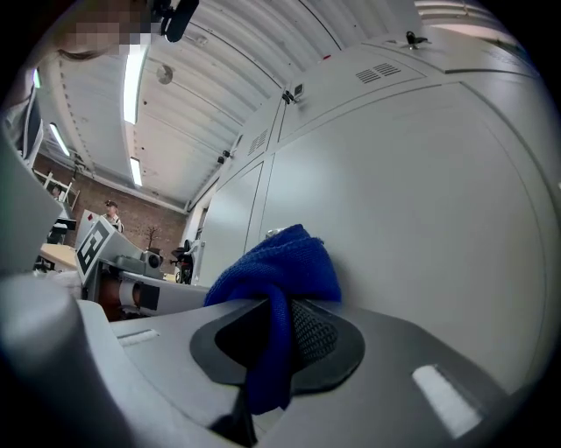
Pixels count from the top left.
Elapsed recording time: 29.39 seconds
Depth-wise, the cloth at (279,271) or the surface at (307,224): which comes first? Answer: the cloth at (279,271)
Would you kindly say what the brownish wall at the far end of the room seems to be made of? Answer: The far wall seems to be made of brick.
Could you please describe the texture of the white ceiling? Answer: Ridged, with parallel lines
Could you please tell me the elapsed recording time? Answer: 29.39 seconds
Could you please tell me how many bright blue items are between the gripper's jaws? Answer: One
